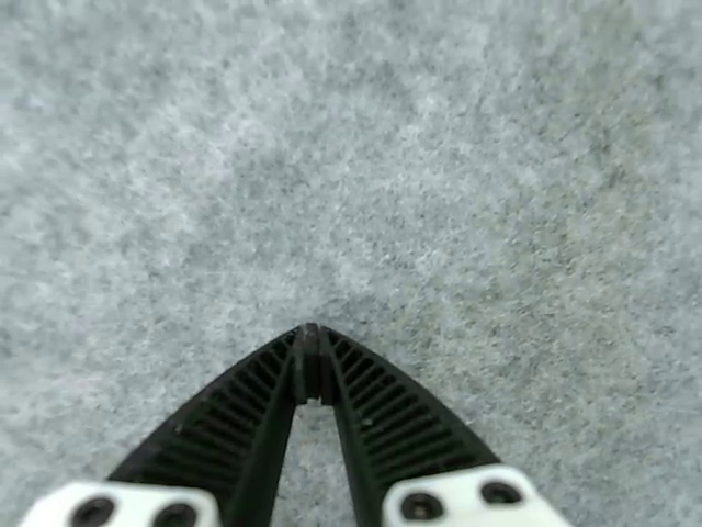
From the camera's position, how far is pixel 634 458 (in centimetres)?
14.5

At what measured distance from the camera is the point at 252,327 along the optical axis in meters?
0.120

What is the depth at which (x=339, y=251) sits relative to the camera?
0.388 ft

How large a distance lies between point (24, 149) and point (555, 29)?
117 millimetres

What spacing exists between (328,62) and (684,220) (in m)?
0.098

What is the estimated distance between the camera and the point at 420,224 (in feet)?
0.393

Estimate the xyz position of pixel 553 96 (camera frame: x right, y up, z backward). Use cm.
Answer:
(4.9, 3.7, -11.4)

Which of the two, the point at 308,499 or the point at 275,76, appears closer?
the point at 275,76

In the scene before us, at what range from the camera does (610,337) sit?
0.134m

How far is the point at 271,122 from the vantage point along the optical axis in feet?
0.354

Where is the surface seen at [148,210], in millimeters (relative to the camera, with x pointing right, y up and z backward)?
(-41, 10, -109)

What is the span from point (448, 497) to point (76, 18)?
110mm

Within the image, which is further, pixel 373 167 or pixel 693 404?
pixel 693 404

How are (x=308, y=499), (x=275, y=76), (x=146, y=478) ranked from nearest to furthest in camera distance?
(x=146, y=478)
(x=275, y=76)
(x=308, y=499)

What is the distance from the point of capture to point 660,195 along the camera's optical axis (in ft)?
0.409

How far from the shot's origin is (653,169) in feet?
0.402

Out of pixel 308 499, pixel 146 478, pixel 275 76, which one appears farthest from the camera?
pixel 308 499

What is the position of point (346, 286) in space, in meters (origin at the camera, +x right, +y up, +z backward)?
(0.002, -0.007, -0.121)

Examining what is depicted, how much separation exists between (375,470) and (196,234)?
63mm

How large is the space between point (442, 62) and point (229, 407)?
0.278 feet

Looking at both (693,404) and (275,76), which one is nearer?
(275,76)

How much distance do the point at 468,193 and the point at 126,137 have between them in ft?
0.255

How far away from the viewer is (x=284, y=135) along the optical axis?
0.357 ft
